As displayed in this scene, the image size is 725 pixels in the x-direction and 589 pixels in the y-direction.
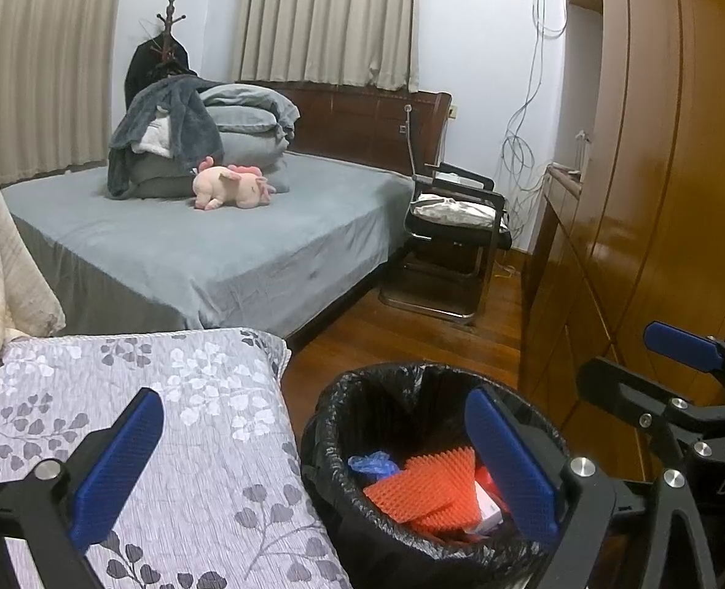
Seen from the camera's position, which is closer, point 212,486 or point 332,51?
point 212,486

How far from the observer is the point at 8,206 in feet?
3.587

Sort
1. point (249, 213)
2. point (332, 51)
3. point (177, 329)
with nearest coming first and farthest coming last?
point (177, 329) → point (249, 213) → point (332, 51)

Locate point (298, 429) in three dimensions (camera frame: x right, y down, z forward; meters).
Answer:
(-0.180, 0.397, 1.044)

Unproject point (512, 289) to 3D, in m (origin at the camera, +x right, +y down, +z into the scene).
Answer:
(0.925, -0.024, 2.186)

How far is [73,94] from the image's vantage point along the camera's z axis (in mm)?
1717

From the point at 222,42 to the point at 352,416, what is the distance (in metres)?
3.316

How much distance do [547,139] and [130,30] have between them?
10.108 feet

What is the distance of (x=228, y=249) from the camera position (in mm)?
954

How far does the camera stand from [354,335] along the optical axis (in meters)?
1.524

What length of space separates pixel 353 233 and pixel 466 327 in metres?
0.689

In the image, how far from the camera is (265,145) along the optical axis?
1437 millimetres

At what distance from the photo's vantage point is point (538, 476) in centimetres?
7.6

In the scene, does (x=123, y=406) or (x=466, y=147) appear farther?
(x=466, y=147)

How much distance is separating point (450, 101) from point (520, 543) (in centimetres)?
244.1

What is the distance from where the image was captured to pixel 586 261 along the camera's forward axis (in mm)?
918

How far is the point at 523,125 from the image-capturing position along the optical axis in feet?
6.873

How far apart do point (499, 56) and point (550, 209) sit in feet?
3.567

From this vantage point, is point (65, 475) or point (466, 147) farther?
point (466, 147)

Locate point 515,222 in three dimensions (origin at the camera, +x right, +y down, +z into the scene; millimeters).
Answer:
(1021, -463, 2314)

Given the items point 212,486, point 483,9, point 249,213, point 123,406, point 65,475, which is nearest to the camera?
point 65,475

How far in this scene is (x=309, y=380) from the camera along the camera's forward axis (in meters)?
1.240

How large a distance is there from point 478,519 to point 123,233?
1.123 m
